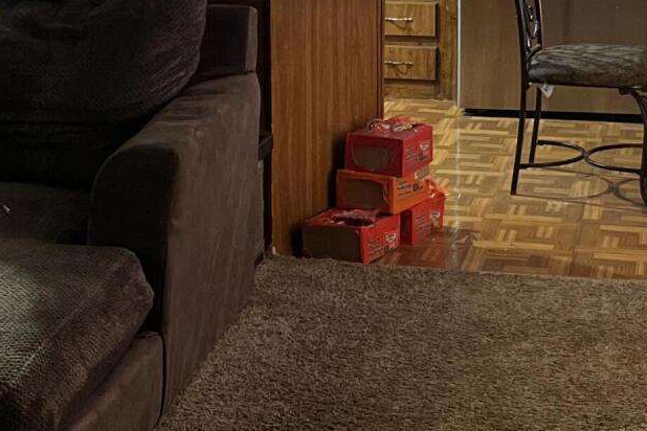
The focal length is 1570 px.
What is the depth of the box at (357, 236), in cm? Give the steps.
Edge pixels: (301, 232), (400, 239)
True span ≈ 29.6 cm
Apparent span = sqrt((400 - 301)^2 + (239 - 232)^2) = 99 px
Depth = focal length * true span / apparent span = 1570 * 29.6 / 99 = 469.4 cm
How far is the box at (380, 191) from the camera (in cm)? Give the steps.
Edge pixels: (335, 183), (437, 190)
True span ≈ 30.9 cm
Apparent span = sqrt((437 - 335)^2 + (190 - 183)^2) = 102 px
Depth = focal length * true span / apparent span = 1570 * 30.9 / 102 = 475.6 cm
